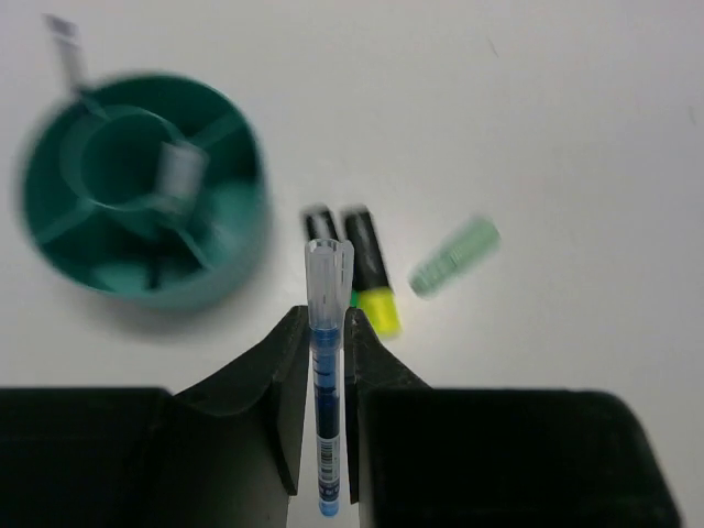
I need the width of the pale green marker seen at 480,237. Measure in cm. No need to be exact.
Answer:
3 centimeters wide.
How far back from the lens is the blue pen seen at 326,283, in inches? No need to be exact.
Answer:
The depth is 5 inches.
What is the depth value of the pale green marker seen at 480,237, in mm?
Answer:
370 millimeters from the camera.
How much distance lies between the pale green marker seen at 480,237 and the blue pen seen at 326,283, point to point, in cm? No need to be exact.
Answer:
~27 centimeters
